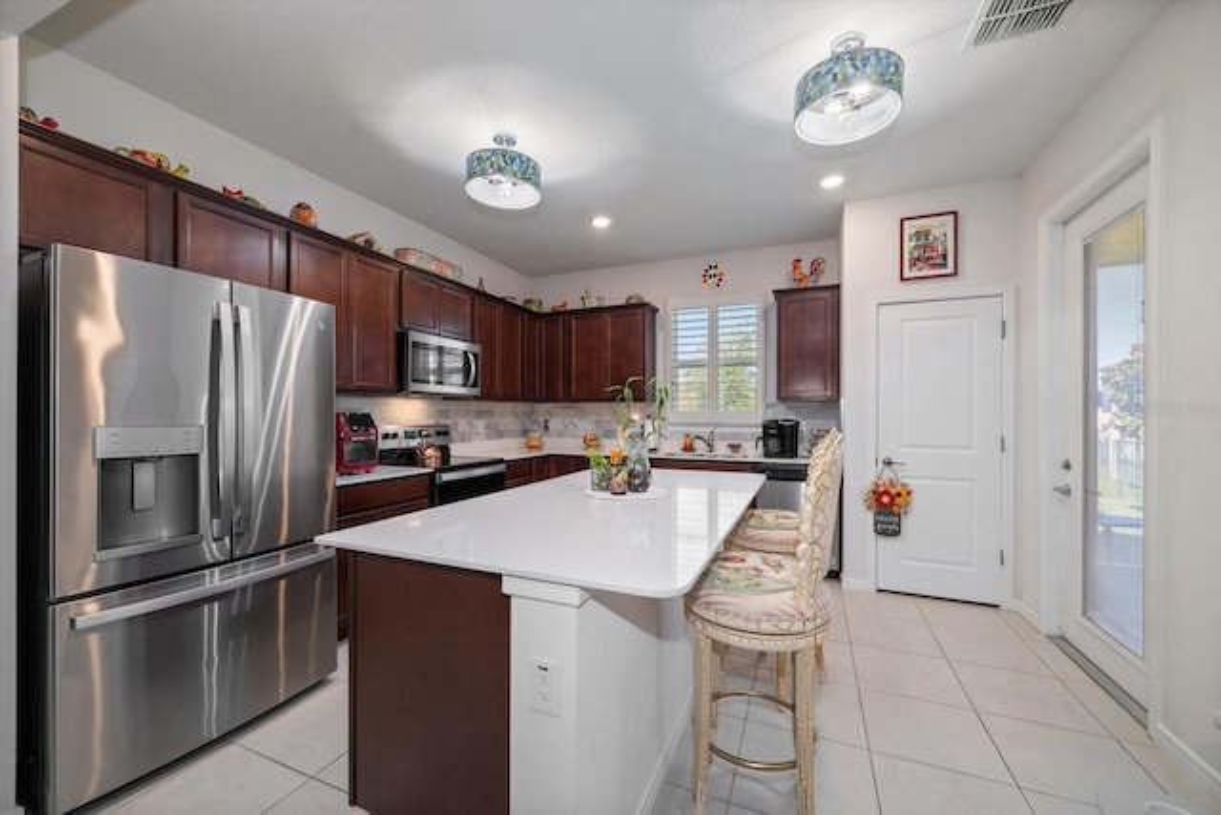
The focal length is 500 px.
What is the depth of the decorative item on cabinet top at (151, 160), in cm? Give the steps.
Endpoints: (115, 147), (189, 173)
Physical size ≈ 33.5 cm
Size in the image = sqrt((189 - 115)^2 + (173 - 147)^2) = 78 px
Distance from the camera = focal length * physical size / size in the image = 500 * 33.5 / 78 = 214.7 cm
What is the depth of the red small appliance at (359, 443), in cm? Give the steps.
Endpoints: (357, 411), (357, 473)
Physical size ≈ 37.4 cm
Size in the image = 473 - 411 = 62 px
Distance from the camera = focal length * physical size / size in the image = 500 * 37.4 / 62 = 301.6 cm
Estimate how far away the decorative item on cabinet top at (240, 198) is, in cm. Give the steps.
Endpoints: (221, 188), (265, 206)
Physical size ≈ 23.9 cm
Size in the image = sqrt((265 - 221)^2 + (206 - 188)^2) = 48 px
Distance from the camera = focal length * physical size / size in the image = 500 * 23.9 / 48 = 249.0 cm
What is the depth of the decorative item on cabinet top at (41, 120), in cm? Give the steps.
Endpoints: (18, 110), (59, 127)
Physical size ≈ 16.5 cm
Size in the image = sqrt((59 - 18)^2 + (127 - 110)^2) = 44 px
Distance from the camera = focal length * physical size / size in the image = 500 * 16.5 / 44 = 187.5 cm
